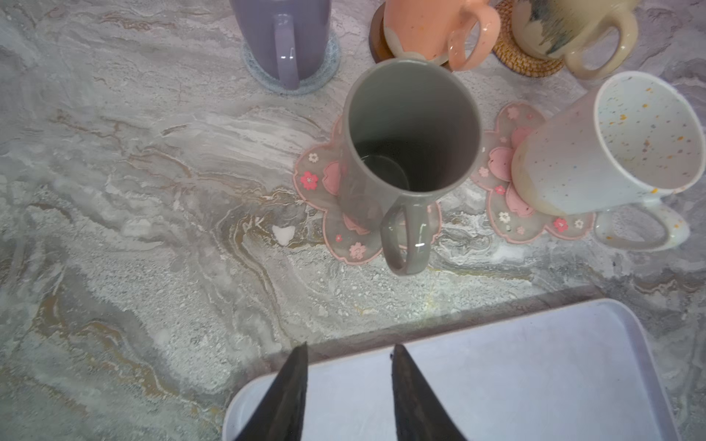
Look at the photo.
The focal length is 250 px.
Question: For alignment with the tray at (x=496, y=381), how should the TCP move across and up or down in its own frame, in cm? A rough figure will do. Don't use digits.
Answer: right: thirteen centimetres, down: fourteen centimetres

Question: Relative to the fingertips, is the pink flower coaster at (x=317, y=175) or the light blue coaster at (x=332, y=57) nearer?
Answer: the pink flower coaster

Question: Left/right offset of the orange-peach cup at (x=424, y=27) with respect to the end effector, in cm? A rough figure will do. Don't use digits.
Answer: right: seven centimetres

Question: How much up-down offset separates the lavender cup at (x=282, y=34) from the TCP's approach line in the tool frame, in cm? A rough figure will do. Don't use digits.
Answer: up: twelve centimetres

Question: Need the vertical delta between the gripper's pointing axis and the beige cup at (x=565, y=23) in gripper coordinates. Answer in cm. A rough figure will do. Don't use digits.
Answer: up: fourteen centimetres

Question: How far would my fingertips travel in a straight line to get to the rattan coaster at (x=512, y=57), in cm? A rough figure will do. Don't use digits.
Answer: thirty-six centimetres

